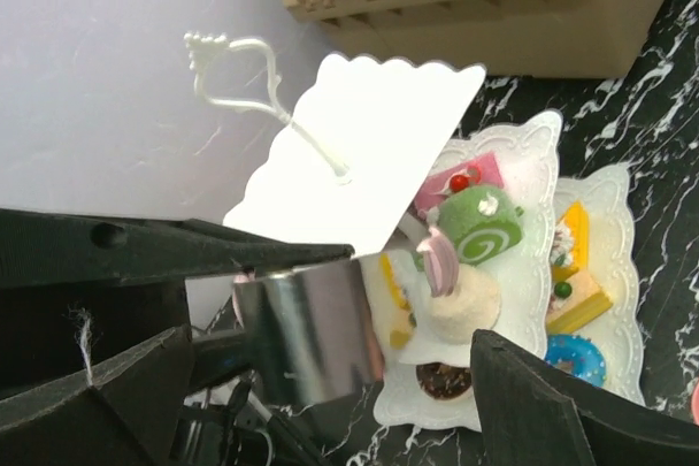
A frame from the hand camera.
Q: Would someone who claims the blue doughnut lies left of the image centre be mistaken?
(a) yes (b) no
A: (a)
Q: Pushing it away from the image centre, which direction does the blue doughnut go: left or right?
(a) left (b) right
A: (b)
